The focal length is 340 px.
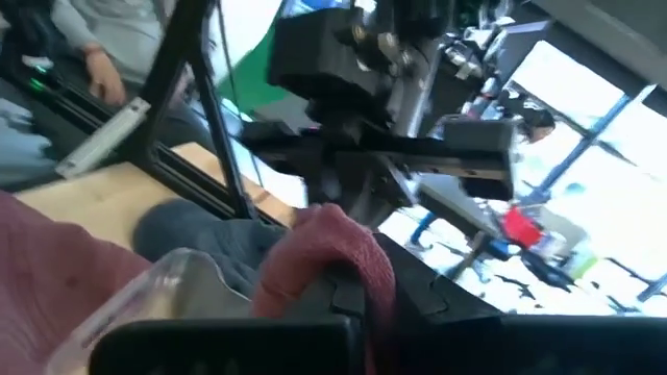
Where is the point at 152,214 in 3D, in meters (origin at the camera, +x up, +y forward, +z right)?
(-0.035, 0.457, -0.254)

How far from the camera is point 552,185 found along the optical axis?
253.6cm

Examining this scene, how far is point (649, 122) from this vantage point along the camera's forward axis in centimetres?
228.0

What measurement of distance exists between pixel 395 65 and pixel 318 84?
0.047m

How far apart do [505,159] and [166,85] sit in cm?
51.0

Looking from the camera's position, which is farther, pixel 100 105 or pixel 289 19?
pixel 100 105

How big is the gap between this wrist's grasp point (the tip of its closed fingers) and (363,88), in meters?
0.098

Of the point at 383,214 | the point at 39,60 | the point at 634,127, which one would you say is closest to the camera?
the point at 383,214

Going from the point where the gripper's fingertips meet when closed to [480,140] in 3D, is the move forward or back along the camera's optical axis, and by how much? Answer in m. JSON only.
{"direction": "forward", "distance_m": 0.050}

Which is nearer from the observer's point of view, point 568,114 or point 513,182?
point 513,182

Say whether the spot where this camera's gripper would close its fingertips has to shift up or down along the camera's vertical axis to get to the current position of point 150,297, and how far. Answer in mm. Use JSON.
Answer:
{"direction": "down", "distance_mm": 79}

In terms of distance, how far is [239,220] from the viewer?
0.494 metres

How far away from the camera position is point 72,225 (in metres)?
0.336

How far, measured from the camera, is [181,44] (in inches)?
19.03

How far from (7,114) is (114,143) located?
0.213 meters

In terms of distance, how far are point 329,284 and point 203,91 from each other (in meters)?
0.526

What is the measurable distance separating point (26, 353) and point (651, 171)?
3.315 meters

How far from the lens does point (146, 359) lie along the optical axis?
35 millimetres

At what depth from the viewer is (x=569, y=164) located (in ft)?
8.054

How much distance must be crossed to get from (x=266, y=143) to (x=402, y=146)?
0.323 feet

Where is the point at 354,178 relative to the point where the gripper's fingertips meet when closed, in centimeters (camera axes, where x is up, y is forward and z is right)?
(2.4, 8.9, -0.1)

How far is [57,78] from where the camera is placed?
23.40 inches

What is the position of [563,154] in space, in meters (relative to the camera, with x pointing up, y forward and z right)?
(0.251, 2.458, 1.656)

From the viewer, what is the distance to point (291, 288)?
8.6 cm

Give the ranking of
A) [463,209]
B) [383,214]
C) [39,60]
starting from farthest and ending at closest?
[463,209] > [39,60] > [383,214]

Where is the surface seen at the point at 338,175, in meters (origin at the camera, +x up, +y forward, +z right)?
(0.008, 0.206, 0.000)

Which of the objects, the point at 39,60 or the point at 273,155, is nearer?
the point at 273,155
